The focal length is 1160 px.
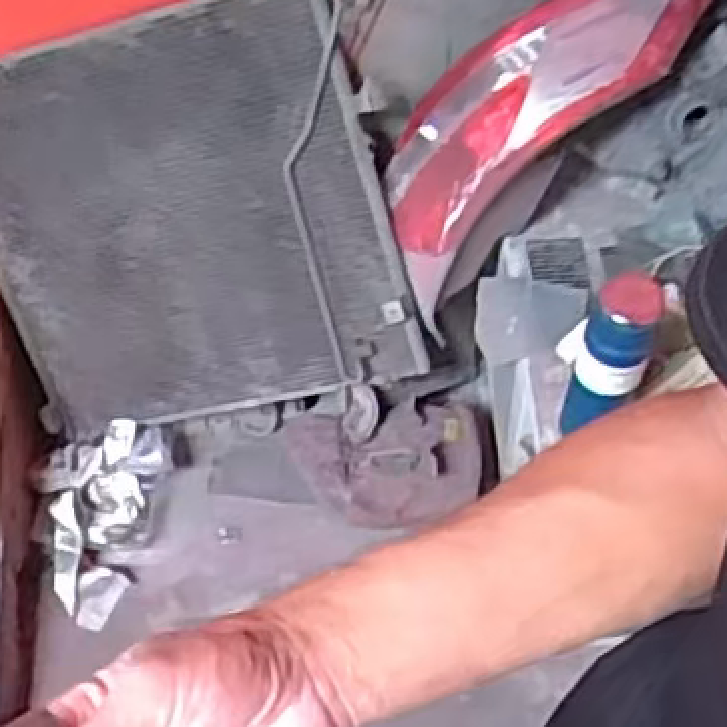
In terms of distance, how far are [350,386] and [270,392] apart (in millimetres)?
125

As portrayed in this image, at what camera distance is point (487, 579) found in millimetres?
469

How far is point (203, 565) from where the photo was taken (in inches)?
60.42

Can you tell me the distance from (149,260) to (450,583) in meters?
1.018

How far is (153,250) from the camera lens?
1407 mm

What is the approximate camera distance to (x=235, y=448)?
154.5cm

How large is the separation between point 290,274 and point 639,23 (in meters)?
0.498

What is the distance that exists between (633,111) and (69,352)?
0.769 m

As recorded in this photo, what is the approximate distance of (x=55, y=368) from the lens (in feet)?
5.002

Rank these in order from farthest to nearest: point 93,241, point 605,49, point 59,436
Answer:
point 59,436, point 93,241, point 605,49

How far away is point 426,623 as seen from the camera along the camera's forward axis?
463 mm

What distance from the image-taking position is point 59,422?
1.555m

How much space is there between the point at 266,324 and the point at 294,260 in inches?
4.17

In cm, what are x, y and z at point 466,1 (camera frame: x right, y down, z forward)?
(10.2, -35.8, 117.9)

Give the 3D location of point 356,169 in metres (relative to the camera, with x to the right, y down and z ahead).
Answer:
(-0.008, -0.210, 1.279)

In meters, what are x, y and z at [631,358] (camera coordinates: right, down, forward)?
(0.235, -0.004, 1.027)

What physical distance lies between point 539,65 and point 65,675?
0.942 metres

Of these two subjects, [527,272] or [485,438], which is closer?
[527,272]

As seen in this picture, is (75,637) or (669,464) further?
(75,637)

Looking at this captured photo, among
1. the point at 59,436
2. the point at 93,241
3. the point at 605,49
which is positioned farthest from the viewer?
the point at 59,436

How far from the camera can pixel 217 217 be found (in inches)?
53.31

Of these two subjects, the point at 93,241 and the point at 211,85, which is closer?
the point at 211,85

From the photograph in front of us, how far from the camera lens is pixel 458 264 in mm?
1254
